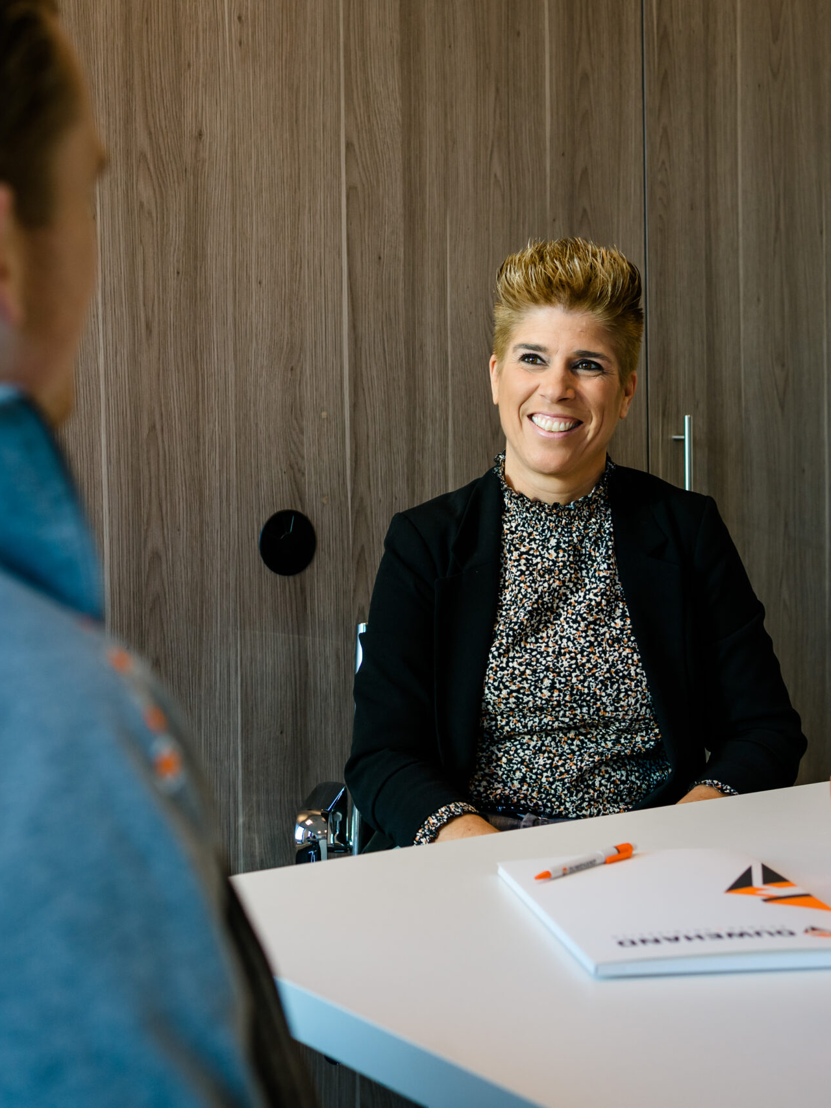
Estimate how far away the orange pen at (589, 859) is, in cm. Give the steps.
Opposite edges: (534, 875), (633, 848)
Real span parallel to the image plane ~ 9.0 cm
Apparent span = sqrt((633 - 534)**2 + (875 - 848)**2) = 103 px
Focal length ~ 1270 px
Depth = focal length * real span / apparent span = 1270 * 9.0 / 103 = 111.0 cm
